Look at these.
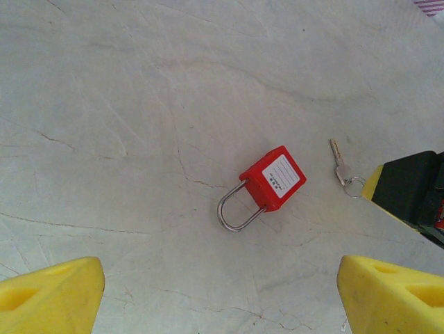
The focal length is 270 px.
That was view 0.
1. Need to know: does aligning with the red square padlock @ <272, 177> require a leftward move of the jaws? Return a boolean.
false
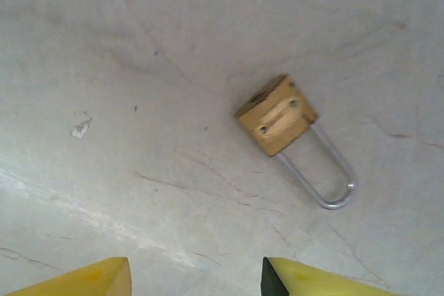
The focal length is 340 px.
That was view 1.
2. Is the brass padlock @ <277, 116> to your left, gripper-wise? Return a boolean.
false
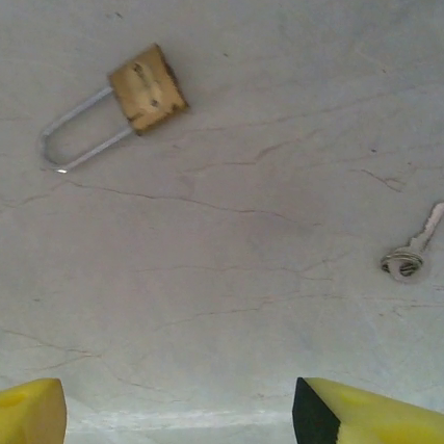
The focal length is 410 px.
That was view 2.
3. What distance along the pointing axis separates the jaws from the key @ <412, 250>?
7.6 cm or so.
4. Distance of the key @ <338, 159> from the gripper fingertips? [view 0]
Looks like 24.0 cm.
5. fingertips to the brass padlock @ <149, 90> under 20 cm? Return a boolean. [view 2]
true
